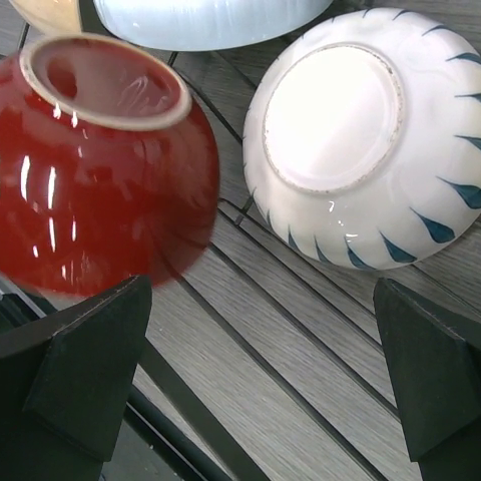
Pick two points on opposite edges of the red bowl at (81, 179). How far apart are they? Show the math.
Physical span ≈ 9.7 cm
Edges: (73, 293), (93, 35)
Span in the image = √((93 − 73)² + (293 − 35)²) = 259 px
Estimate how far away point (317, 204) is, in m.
0.14
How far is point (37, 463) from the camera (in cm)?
8.0
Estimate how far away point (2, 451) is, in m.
0.07
